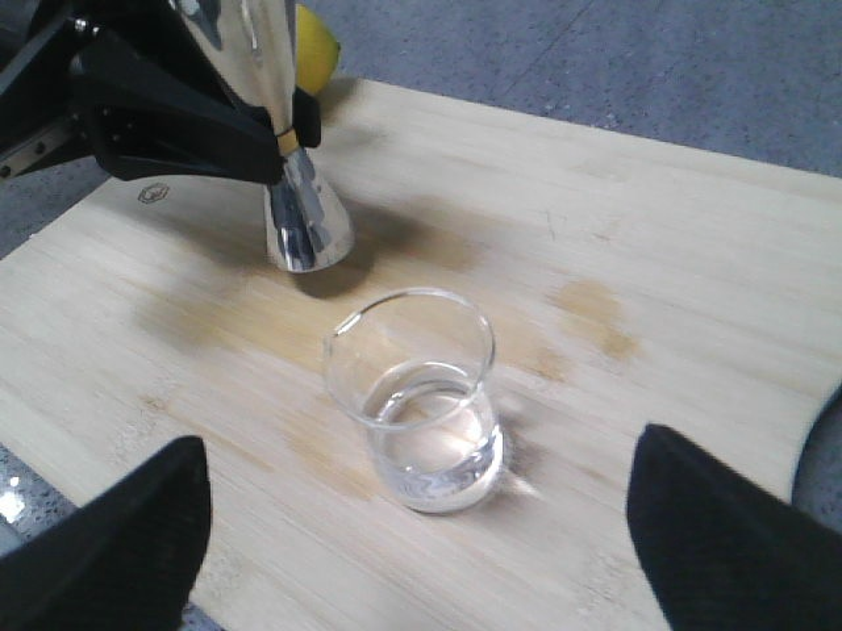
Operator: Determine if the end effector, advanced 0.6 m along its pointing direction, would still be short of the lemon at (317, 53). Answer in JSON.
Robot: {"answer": false}
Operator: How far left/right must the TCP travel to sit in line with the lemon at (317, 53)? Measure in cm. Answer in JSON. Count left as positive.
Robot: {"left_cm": 5.8}
